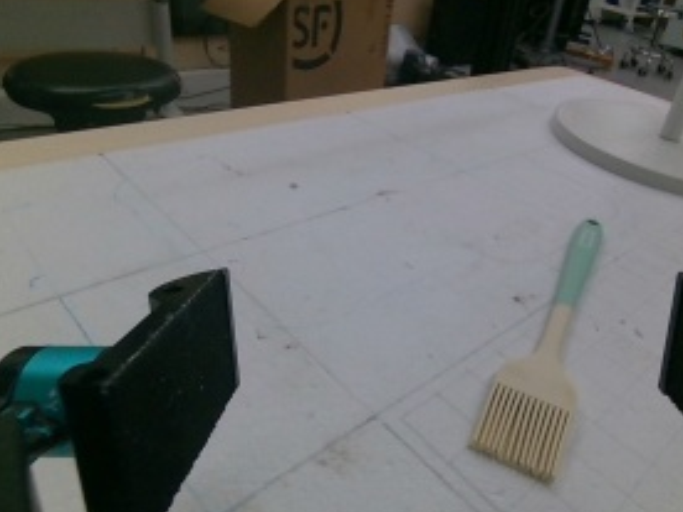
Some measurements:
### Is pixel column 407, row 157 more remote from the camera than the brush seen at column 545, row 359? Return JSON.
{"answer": true}

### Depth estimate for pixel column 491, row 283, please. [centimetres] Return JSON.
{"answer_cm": 26.8}

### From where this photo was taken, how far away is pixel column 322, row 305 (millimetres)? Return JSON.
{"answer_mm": 243}

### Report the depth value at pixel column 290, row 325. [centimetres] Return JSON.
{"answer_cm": 23.0}

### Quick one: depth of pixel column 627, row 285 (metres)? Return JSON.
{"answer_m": 0.275}

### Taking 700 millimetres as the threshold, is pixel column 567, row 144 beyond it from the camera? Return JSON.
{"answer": false}

